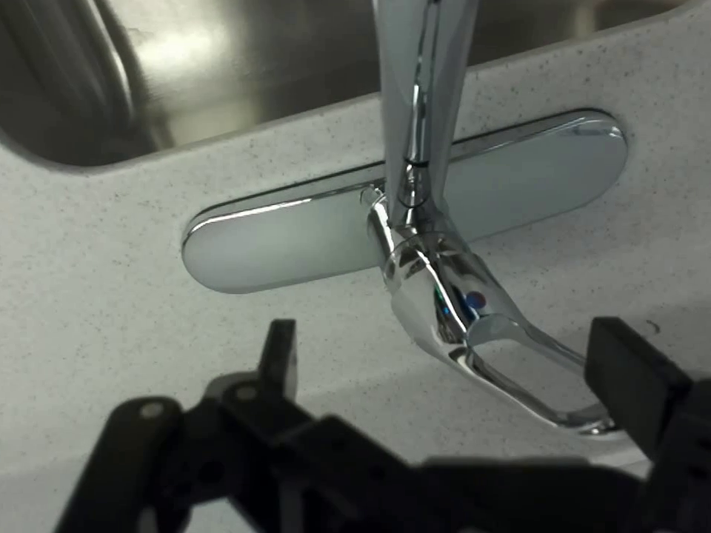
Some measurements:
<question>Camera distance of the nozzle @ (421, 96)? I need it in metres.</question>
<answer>about 0.167 metres</answer>
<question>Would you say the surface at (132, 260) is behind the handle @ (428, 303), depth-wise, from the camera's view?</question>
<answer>yep</answer>
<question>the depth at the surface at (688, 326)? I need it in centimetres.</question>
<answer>about 41.5 centimetres</answer>
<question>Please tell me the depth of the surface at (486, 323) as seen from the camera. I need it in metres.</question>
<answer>about 0.234 metres</answer>
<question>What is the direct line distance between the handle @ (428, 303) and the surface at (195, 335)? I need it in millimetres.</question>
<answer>about 175 millimetres</answer>
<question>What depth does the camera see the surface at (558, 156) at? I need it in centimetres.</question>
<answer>about 30.3 centimetres</answer>
